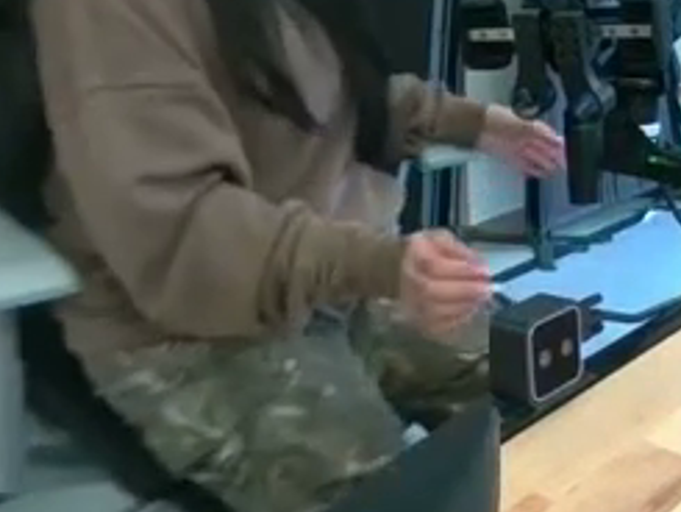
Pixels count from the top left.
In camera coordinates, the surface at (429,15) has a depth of 2.714 m.
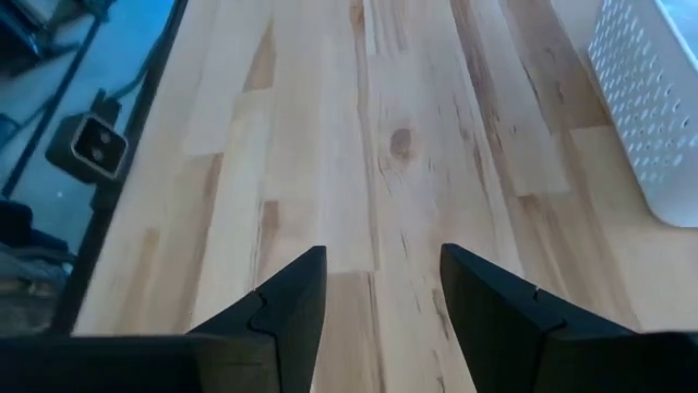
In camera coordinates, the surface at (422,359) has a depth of 0.203 m.
